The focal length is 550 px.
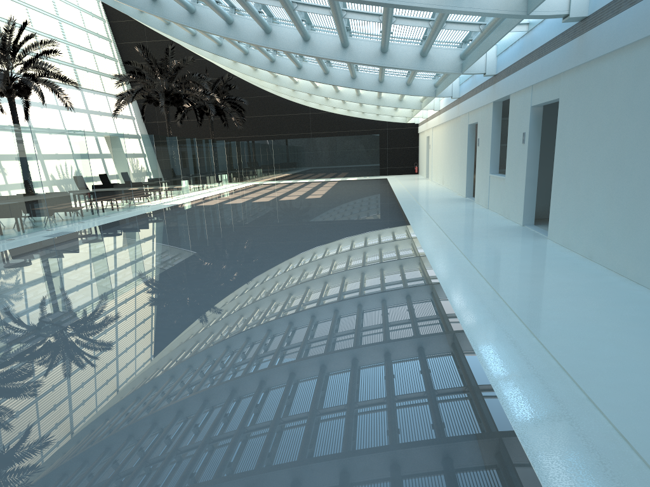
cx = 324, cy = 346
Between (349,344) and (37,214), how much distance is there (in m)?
12.9

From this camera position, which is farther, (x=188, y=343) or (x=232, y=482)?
(x=188, y=343)

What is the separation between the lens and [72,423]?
3696mm

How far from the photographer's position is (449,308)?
5.91 meters

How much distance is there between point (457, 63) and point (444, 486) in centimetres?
1327

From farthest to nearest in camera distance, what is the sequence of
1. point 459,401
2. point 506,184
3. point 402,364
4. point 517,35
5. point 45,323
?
point 506,184, point 517,35, point 45,323, point 402,364, point 459,401

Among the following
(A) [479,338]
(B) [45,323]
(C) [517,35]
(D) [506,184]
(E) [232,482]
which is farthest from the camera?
(D) [506,184]

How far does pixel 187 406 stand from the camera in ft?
12.7

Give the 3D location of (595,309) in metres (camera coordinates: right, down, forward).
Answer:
(2.67, -0.36, 5.46)

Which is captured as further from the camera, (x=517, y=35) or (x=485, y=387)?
(x=517, y=35)

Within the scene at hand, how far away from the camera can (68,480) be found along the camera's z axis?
3023 millimetres

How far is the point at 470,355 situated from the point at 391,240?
6476 mm

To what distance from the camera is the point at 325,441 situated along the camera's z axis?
3304mm

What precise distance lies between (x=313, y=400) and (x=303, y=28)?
443 inches

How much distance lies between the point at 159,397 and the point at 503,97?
11.9 metres

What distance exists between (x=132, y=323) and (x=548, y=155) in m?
9.80

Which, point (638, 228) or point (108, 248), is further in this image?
point (108, 248)

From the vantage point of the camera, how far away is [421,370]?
430 centimetres

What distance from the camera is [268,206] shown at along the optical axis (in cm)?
1928

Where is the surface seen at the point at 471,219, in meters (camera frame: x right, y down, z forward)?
(3.37, -2.91, 12.70)

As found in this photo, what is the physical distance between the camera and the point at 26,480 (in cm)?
304

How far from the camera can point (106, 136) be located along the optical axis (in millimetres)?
18459

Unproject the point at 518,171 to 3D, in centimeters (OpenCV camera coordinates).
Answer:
(405, -366, 1158)
